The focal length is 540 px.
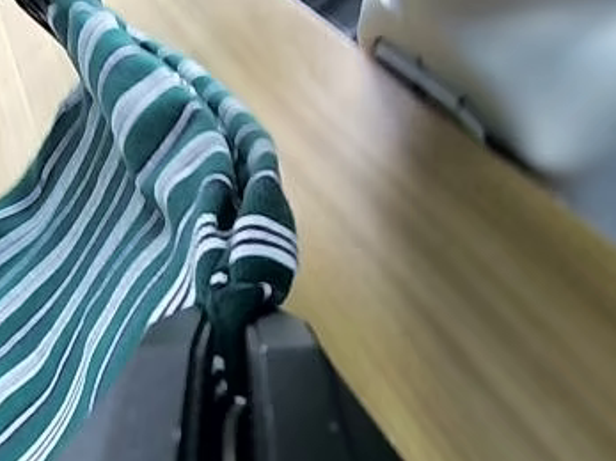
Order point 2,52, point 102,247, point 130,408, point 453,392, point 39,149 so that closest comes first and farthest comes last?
point 130,408
point 453,392
point 102,247
point 39,149
point 2,52

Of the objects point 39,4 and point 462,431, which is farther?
point 39,4

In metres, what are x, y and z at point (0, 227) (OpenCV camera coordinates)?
(-0.149, -0.002, 0.241)

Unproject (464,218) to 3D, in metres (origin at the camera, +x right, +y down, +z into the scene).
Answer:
(0.044, -0.003, 0.163)

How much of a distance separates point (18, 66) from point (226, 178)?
29.3 cm

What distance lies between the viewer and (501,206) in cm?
16.1

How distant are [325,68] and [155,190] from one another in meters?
0.109

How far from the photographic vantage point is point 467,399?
137mm

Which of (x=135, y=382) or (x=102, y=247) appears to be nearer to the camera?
(x=135, y=382)

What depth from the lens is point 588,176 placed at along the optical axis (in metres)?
0.162

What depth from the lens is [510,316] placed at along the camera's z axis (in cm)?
14.5

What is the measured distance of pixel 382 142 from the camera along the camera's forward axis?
18.9 cm

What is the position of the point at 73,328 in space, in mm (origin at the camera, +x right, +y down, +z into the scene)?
(-78, 33, 169)

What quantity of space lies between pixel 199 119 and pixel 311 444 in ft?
0.291

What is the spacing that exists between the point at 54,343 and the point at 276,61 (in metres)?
0.145

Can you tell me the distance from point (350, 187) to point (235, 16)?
0.126 meters

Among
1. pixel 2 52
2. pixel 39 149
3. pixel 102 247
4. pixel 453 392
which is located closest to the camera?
pixel 453 392

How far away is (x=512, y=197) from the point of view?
162 mm

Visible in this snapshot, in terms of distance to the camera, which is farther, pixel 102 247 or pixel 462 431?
pixel 102 247

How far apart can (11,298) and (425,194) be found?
0.157 meters

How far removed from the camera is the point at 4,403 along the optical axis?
0.166 m

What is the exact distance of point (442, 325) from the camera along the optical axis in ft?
0.489

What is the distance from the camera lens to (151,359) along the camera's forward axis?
0.072m
